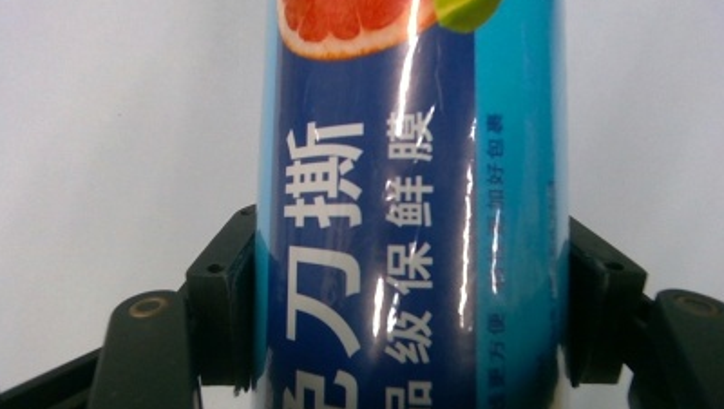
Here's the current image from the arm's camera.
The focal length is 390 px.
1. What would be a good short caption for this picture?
Gripper holding a blue package
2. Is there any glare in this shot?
Yes, bright streaks of reflected light run along the shiny surface of the package.
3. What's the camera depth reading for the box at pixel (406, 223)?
Looks like 6.0 centimetres.
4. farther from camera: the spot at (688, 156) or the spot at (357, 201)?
Looks like the spot at (688, 156).
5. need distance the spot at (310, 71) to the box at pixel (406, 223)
The distance is about 3.0 centimetres.
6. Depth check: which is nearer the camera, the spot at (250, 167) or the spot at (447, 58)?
The spot at (447, 58) is closer.
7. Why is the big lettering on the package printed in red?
The big lettering is actually white, not red.
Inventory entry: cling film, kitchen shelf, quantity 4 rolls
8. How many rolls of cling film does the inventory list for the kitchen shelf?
The inventory lists 4 rolls of cling film for the kitchen shelf.
